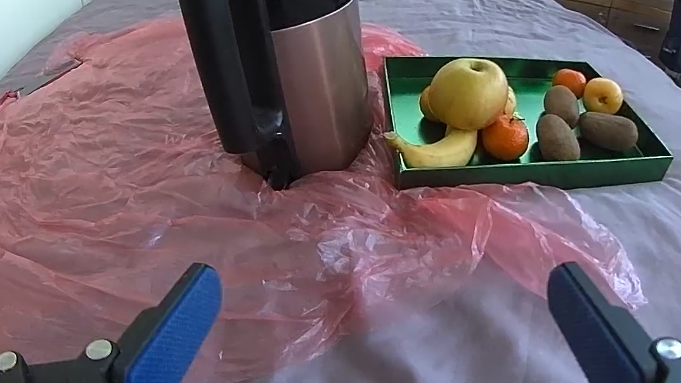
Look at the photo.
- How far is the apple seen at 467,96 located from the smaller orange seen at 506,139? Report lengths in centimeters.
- 5.9 cm
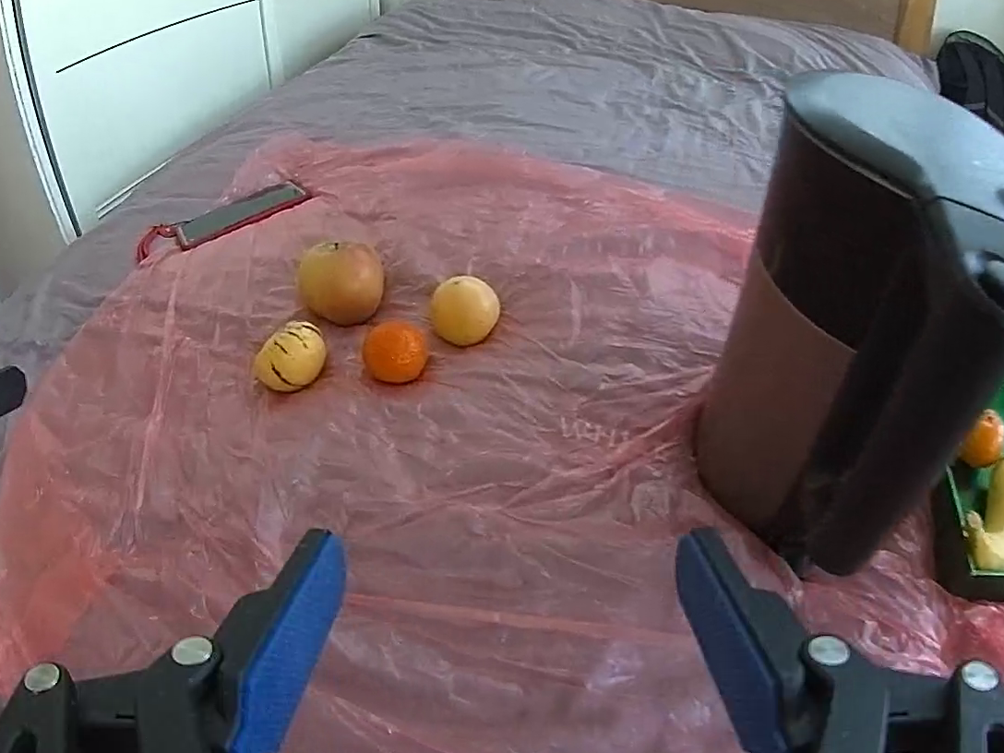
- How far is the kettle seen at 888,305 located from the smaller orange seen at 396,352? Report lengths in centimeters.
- 29.6 cm
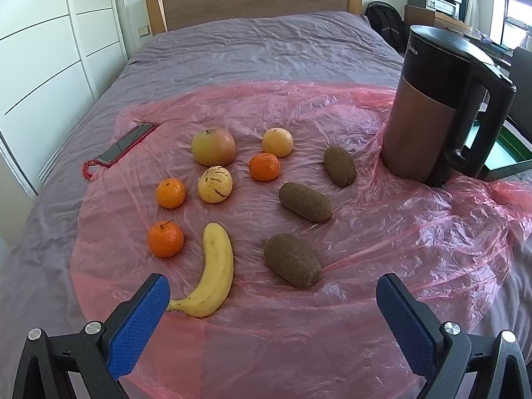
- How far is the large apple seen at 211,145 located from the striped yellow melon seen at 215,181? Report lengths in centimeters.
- 8.3 cm
